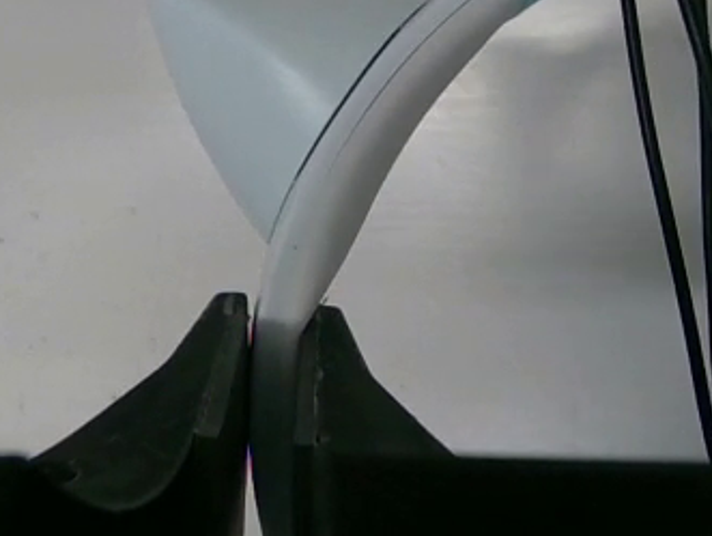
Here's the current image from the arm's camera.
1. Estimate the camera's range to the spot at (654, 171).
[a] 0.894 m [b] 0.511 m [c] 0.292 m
c
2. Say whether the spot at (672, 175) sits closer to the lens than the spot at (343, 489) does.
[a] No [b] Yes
a
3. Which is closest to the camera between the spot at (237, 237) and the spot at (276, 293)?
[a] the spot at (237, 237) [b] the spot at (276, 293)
b
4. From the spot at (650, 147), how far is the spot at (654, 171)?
0.009 m
